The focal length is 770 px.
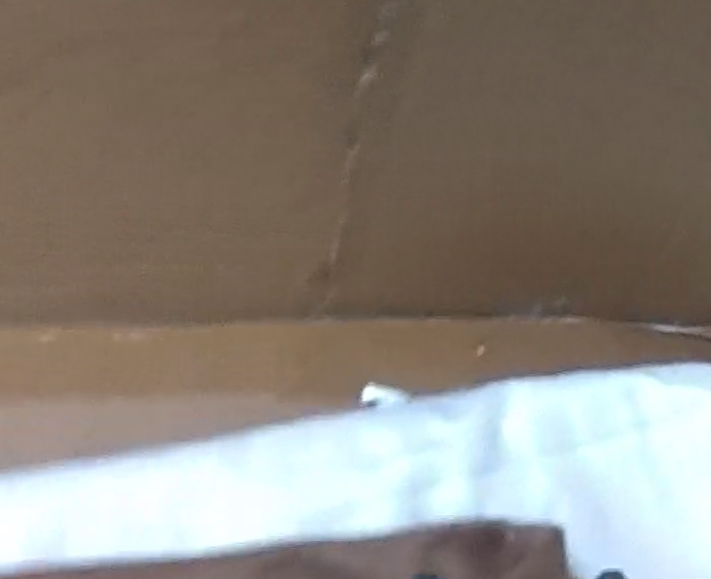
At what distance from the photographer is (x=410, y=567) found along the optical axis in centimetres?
18.3

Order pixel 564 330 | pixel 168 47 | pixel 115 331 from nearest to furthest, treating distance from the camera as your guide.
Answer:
pixel 168 47 → pixel 115 331 → pixel 564 330

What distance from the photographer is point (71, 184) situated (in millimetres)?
249

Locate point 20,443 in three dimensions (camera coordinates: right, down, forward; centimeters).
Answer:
(-10.5, 4.3, 21.4)

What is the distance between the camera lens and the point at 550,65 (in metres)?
0.232

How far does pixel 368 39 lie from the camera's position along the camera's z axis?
224 millimetres

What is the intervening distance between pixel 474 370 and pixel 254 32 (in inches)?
5.49

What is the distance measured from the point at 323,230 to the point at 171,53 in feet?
0.281

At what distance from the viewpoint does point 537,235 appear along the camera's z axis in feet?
0.924

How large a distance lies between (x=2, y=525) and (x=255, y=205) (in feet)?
0.436

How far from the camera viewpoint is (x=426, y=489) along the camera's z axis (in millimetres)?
211

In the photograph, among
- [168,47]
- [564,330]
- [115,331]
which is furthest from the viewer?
[564,330]

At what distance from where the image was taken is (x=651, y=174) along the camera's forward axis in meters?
0.266

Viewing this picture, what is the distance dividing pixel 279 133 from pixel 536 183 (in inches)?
3.69

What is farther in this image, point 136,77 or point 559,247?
point 559,247

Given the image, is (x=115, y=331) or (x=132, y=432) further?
(x=115, y=331)

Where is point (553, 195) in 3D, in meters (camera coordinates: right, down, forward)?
(0.071, -0.036, 0.270)

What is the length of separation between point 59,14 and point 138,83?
35mm

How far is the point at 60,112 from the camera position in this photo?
0.230 m

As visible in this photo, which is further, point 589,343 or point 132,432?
point 589,343

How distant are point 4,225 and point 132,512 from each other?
0.405ft

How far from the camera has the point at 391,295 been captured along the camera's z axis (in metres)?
0.292

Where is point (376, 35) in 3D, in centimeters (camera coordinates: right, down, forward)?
(0.4, -7.8, 22.3)
